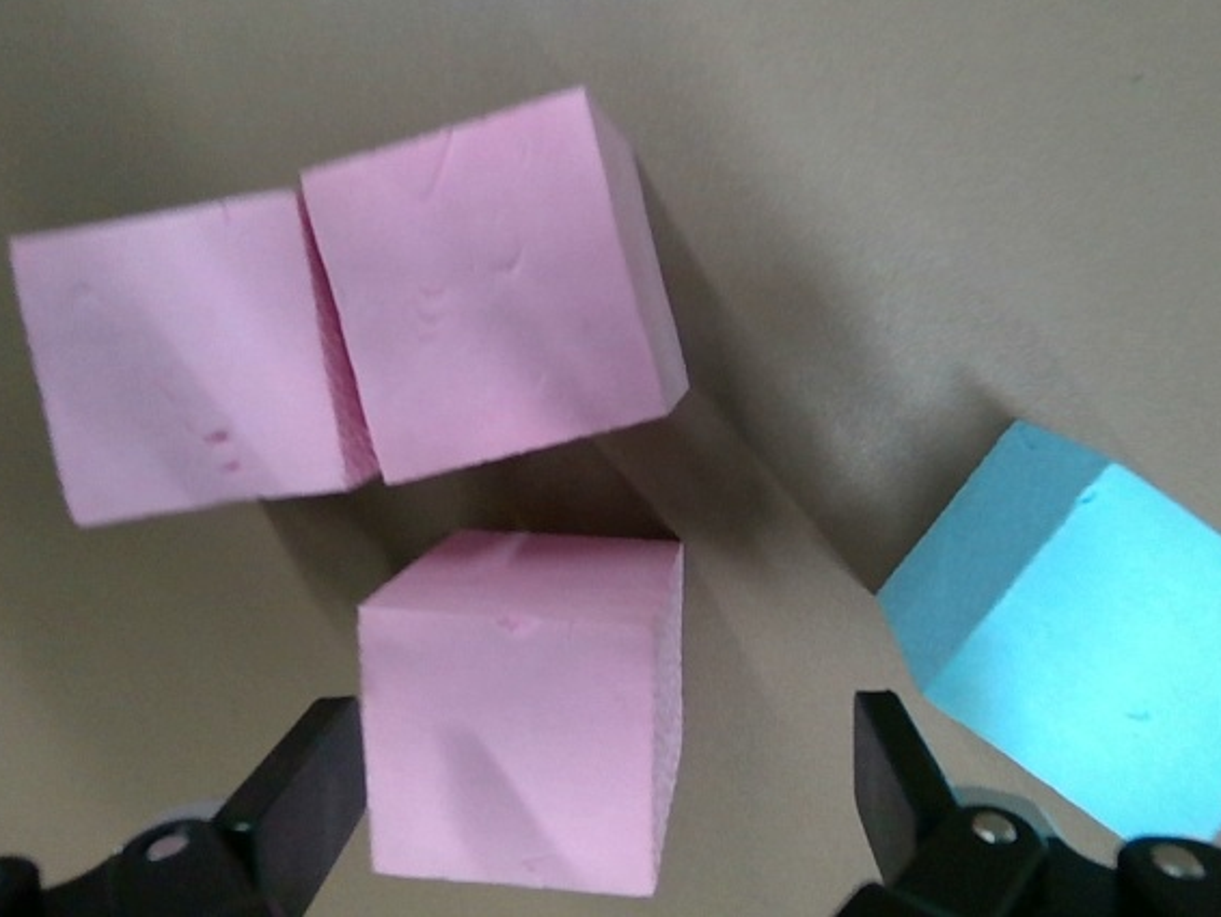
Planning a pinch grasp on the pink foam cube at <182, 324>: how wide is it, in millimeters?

Just about 64 millimeters.

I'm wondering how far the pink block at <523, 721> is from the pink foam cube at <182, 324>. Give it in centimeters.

It comes to 10.4 centimeters.

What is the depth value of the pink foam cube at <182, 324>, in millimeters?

Close to 166 millimeters.

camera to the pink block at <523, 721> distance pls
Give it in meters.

I'd say 0.164 meters.

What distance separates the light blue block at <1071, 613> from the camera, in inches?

Depth: 6.0 inches.

